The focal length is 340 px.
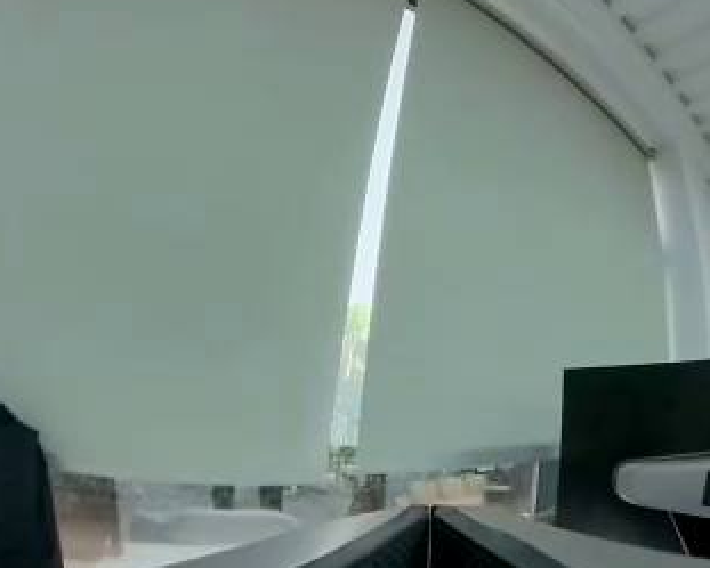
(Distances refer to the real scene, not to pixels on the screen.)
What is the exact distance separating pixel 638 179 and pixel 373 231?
1.797 m

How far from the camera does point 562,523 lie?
0.497 meters

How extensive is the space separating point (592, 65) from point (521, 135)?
2.818 ft

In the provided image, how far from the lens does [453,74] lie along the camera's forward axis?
106.2cm

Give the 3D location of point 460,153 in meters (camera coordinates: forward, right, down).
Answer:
(0.979, 0.300, -0.397)

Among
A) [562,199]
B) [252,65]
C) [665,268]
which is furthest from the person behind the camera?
[665,268]

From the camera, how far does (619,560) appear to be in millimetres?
46

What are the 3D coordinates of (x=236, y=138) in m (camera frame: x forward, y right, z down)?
(0.756, -0.268, -0.325)

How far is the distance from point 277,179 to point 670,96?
239.5 centimetres

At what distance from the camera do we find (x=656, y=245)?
1.493 m

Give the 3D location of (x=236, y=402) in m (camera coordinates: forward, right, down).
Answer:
(0.649, -0.239, 0.226)

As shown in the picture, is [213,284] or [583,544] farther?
[213,284]

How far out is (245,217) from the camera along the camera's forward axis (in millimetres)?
731

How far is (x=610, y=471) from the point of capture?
0.451 meters

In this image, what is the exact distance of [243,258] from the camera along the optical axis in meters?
0.712

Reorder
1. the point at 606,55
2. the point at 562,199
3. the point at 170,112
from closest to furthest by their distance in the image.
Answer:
the point at 170,112, the point at 562,199, the point at 606,55

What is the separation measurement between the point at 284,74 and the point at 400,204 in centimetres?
44.6

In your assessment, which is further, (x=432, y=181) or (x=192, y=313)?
(x=432, y=181)

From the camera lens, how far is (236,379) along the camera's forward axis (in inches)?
25.96

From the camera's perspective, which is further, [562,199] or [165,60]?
[562,199]

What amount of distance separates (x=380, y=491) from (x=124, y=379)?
73.9 centimetres

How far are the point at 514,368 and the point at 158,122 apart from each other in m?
1.067

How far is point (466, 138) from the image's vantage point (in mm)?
1007
